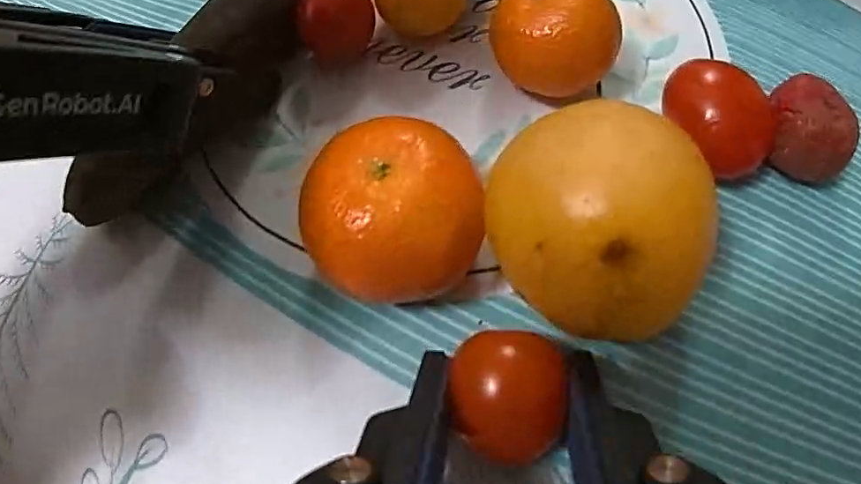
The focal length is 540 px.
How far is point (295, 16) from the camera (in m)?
0.161
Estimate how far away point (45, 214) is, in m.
0.147
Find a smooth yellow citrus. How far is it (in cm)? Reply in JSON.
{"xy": [600, 219], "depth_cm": 9.9}
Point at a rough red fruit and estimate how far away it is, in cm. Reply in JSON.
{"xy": [813, 140], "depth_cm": 13.7}
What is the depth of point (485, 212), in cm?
11.9
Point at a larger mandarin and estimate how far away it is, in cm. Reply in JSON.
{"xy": [392, 210], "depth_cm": 11.2}
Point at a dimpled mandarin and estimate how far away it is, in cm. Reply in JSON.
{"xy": [556, 33], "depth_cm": 14.3}
